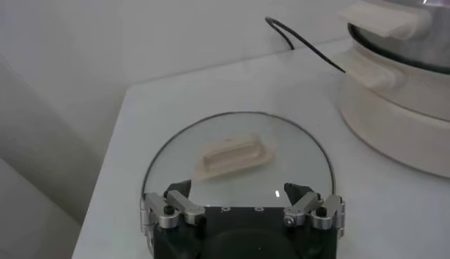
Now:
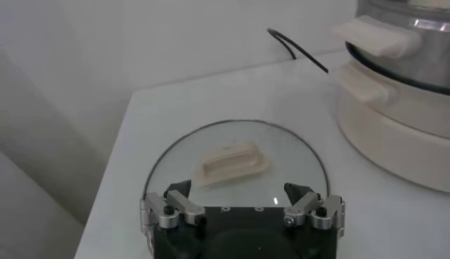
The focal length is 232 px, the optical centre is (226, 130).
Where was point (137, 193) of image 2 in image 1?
[135, 189]
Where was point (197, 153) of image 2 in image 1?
[196, 147]
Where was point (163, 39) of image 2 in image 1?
[157, 30]
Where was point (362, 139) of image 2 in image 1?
[366, 127]
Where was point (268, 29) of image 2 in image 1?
[266, 18]
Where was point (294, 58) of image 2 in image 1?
[293, 49]
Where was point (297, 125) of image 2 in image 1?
[298, 116]
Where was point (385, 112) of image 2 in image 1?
[391, 98]
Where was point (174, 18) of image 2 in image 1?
[168, 9]
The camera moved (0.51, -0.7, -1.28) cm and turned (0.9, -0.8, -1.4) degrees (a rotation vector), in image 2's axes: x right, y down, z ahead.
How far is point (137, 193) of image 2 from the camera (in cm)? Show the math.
Match in image 1: (135, 189)
Lens distortion: small
Without the rotation = (135, 189) rotated by (-0.9, 0.8, 1.4) degrees = (137, 190)
Shift in y = 190 − 193 = -3 px, too small to triangulate
Depth ≈ 36.6 cm
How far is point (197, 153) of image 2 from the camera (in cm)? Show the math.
Match in image 1: (196, 147)
Lens distortion: small
Without the rotation = (196, 147) rotated by (-0.9, 0.8, 1.4) degrees = (199, 150)
Shift in y = 150 − 153 = -3 px, too small to triangulate
Depth ≈ 40.1 cm
